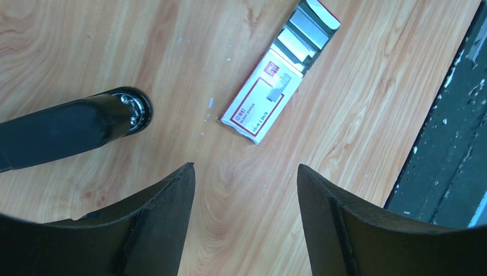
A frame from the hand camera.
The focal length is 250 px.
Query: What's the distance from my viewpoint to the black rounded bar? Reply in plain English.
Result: The black rounded bar is at a depth of 5.1 inches.
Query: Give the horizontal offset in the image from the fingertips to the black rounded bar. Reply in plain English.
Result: The lateral move that lines the hand up with the black rounded bar is 3.5 inches to the left.
